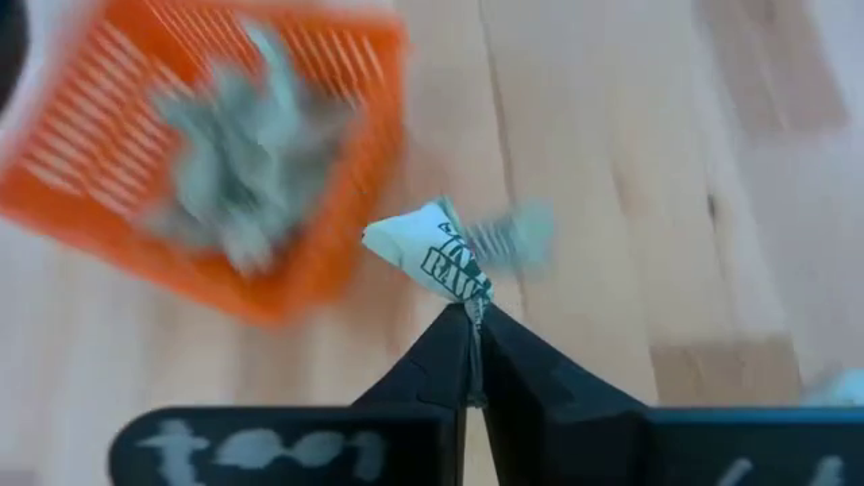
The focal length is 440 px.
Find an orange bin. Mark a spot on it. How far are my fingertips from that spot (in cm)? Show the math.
Where the fingertips would meet: at (475, 323), depth ≈ 11.0 cm
Orange bin: at (85, 176), depth ≈ 20.0 cm
Ahead = object depth - fingertip depth = 20.0 - 11.0 = 9.0 cm
Right of the fingertips ≈ -17.2 cm
Down from the fingertips ≈ -5.2 cm
Distance = sqrt(ahead^2 + right^2 + down^2) = sqrt(9.0^2 + (-17.2)^2 + (-5.2)^2) = 20.1 cm
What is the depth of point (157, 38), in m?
0.21
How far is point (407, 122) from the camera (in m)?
0.21
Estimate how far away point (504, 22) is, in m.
0.21
